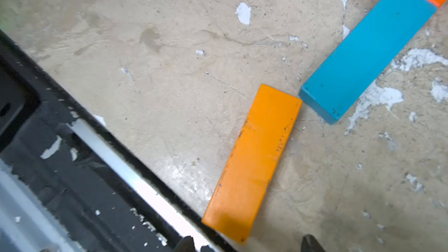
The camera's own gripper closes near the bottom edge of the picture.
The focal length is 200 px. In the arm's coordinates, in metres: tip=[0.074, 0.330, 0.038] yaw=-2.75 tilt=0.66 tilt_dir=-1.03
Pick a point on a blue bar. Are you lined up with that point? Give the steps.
Blue bar: at (367, 51)
Going straight down, the gripper lands at: (251, 235)
Gap right in the image ≈ 0.072 m
Gap up in the image ≈ 0.100 m
Image right, in the arm's axes = (cos(yaw), sin(yaw)) = (cos(-2.75), sin(-2.75)) = (-0.924, -0.382)
Image up, in the arm's axes = (-sin(yaw), cos(yaw)) = (0.382, -0.924)
Move = gap right × image right + gap up × image up = 0.072 × (-0.924, -0.382) + 0.100 × (0.382, -0.924) = (-0.028, -0.120) m
Target = tip + move = (0.074, 0.330) + (-0.028, -0.120) = (0.046, 0.210) m
Distance to move = √((-0.028)² + (-0.120)²) = 0.123 m
Lined up (within 0.02 m)? 0.123 ≥ 0.02, so no
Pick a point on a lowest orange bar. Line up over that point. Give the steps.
Lowest orange bar: at (253, 161)
Going straight down, the gripper lands at: (251, 235)
Gap right in the image ≈ 0.001 m
Gap up in the image ≈ 0.039 m
Image right, in the arm's axes = (cos(yaw), sin(yaw)) = (cos(-2.75), sin(-2.75)) = (-0.924, -0.382)
Image up, in the arm's axes = (-sin(yaw), cos(yaw)) = (0.382, -0.924)
Move = gap right × image right + gap up × image up = 0.001 × (-0.924, -0.382) + 0.039 × (0.382, -0.924) = (0.014, -0.036) m
Target = tip + move = (0.074, 0.330) + (0.014, -0.036) = (0.088, 0.294) m
Distance to move = √(0.014² + (-0.036)²) = 0.039 m
Already lined up (within 0.02 m)? 0.039 ≥ 0.02, so no
